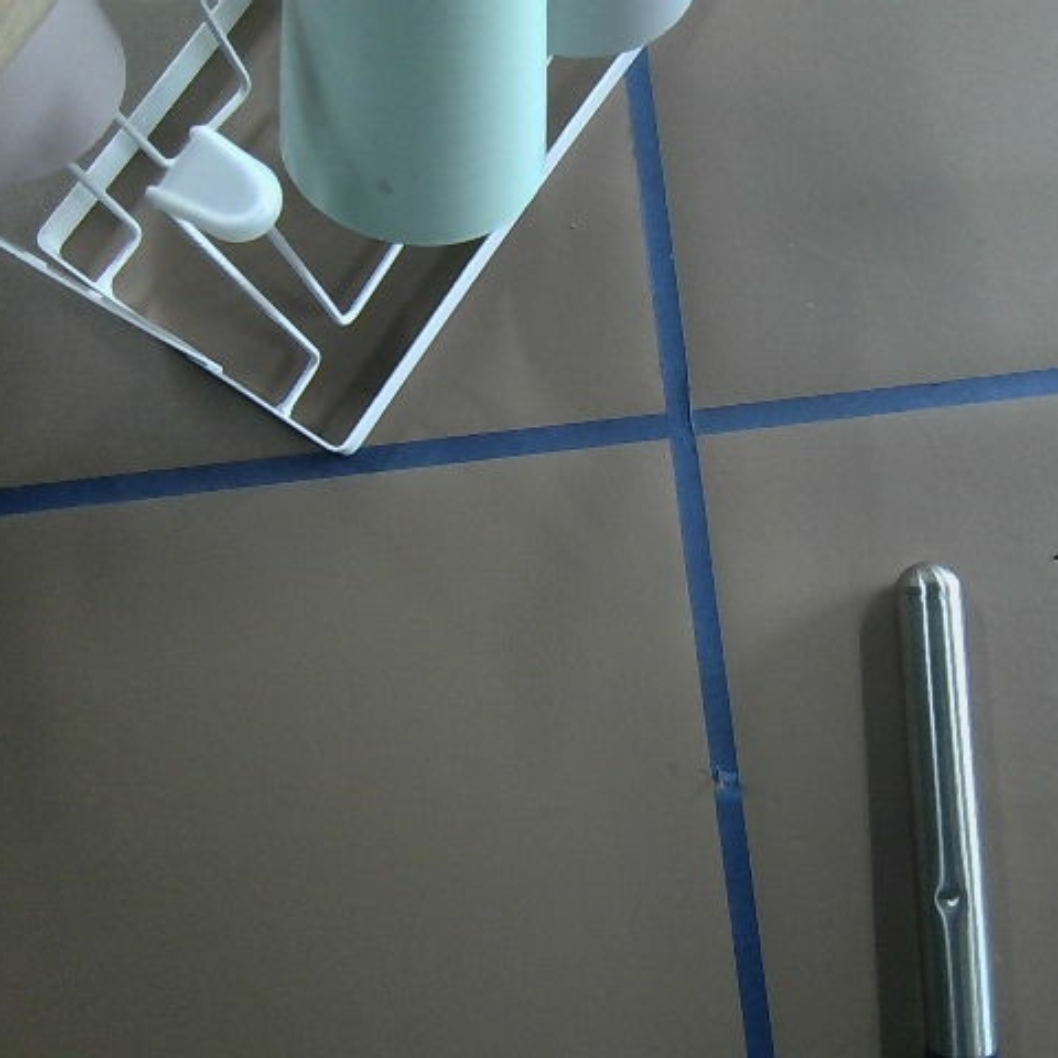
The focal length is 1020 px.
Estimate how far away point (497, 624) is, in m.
0.374
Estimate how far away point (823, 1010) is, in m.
0.375
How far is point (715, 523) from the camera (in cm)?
38.1
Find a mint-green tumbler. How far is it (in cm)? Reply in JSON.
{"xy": [415, 113], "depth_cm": 25.3}
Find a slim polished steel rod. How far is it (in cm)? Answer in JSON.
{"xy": [937, 814], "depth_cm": 36.5}
